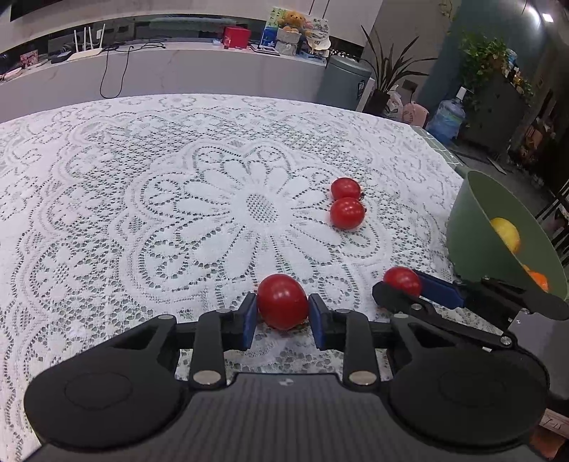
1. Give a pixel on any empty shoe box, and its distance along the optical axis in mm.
not found
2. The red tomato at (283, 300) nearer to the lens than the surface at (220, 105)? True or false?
true
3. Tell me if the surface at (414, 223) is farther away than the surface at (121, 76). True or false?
false
